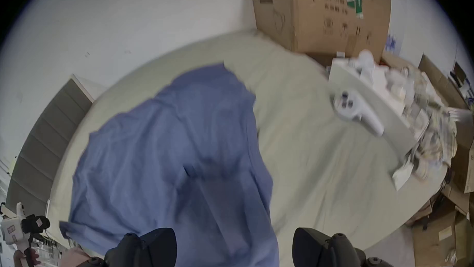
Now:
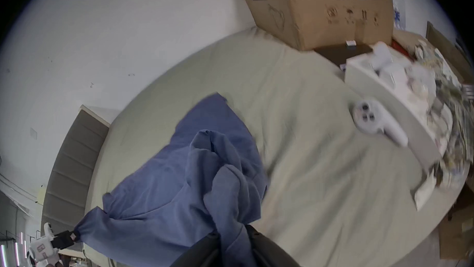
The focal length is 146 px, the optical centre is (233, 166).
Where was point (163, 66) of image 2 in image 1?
[159, 49]
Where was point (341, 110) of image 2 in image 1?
[323, 98]
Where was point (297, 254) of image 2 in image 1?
[279, 218]
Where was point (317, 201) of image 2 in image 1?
[299, 166]
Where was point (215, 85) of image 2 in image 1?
hidden
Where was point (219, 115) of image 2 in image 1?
[209, 88]
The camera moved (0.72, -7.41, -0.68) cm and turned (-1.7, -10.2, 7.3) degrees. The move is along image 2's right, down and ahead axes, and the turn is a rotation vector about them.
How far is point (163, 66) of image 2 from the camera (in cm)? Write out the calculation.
Match in image 1: (159, 49)
Lens distortion: too large to triangulate
Estimated depth ≈ 80.4 cm
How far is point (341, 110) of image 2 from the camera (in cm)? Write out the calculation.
Match in image 1: (323, 98)
Lens distortion: too large to triangulate
Estimated depth ≈ 23.2 cm
